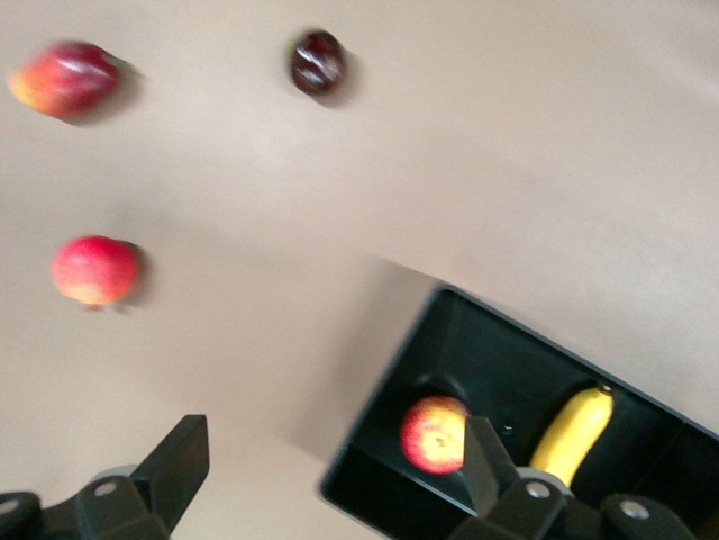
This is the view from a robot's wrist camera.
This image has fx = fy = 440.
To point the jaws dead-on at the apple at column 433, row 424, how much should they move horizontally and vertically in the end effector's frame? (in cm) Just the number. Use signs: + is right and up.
+7.9, -10.8

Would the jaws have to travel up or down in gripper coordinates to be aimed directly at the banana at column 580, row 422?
down

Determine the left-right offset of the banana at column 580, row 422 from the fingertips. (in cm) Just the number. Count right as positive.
+22.8

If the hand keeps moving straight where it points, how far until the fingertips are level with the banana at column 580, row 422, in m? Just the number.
0.261

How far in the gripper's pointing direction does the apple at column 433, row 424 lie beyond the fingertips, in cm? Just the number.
25.6

